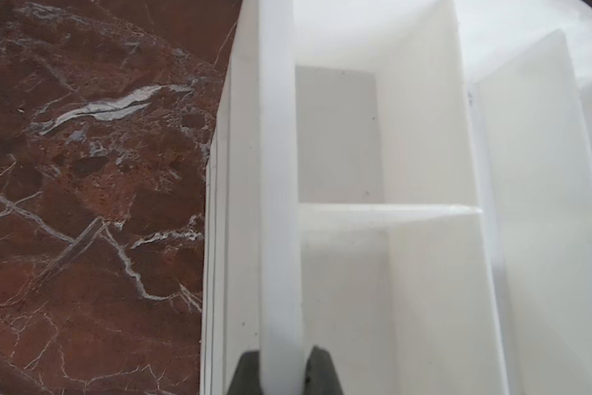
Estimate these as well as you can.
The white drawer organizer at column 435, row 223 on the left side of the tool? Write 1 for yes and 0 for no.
0

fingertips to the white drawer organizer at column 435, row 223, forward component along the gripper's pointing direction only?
Close to 1.7 in.

